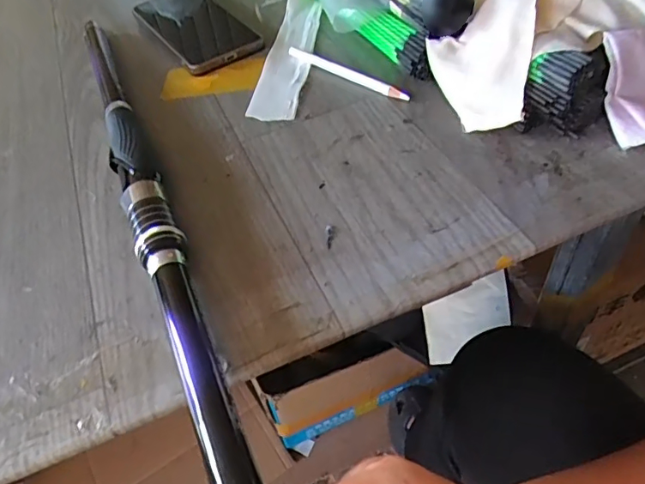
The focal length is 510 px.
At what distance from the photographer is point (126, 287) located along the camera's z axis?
0.989ft

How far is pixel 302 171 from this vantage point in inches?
13.91

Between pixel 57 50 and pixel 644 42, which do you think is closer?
pixel 644 42

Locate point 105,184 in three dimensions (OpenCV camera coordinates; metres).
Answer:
(-0.157, -0.042, 0.370)

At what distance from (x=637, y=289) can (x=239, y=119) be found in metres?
0.668

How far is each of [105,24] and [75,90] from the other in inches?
5.36

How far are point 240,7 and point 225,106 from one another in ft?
0.597

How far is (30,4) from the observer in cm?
60.7

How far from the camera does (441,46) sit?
377 millimetres

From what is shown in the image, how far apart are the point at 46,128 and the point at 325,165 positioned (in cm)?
24.6

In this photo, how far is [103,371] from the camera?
267 millimetres

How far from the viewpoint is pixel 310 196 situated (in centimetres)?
33.7

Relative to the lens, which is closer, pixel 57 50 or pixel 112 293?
pixel 112 293

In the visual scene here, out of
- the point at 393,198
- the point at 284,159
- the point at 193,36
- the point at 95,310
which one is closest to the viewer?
the point at 95,310

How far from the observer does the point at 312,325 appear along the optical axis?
0.270 metres

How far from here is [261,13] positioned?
525 mm

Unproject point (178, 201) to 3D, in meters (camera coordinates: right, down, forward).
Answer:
(-0.096, -0.027, 0.341)

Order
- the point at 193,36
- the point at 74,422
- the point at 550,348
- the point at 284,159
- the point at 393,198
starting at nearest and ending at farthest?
the point at 74,422 < the point at 393,198 < the point at 284,159 < the point at 550,348 < the point at 193,36

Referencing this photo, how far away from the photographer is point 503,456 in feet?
1.396

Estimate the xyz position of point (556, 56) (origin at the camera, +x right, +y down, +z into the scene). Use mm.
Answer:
(155, -123, 340)

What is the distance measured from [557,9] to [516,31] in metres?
0.033

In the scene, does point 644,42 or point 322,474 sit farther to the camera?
point 322,474

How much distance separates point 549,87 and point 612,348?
0.749m
